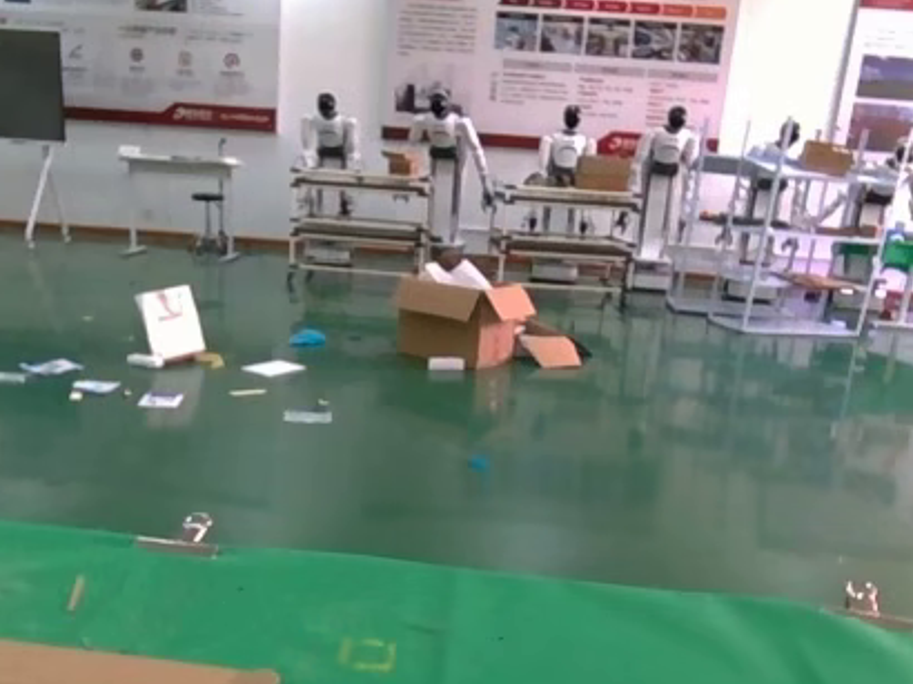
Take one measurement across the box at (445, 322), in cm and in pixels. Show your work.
True size ≈ 58.5 cm
Opposite edges: (399, 318), (515, 329)
Size in pixels = √((515 - 399)² + (329 - 318)²) = 117 px
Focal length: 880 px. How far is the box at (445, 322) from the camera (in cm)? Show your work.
Distance = focal length × true size / size in pixels = 880 × 58.5 / 117 = 440.0 cm
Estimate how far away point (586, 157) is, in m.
5.495
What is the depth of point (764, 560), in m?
2.665
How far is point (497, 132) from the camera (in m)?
5.598
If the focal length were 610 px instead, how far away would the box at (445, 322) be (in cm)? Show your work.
Distance = focal length × true size / size in pixels = 610 × 58.5 / 117 = 305.0 cm
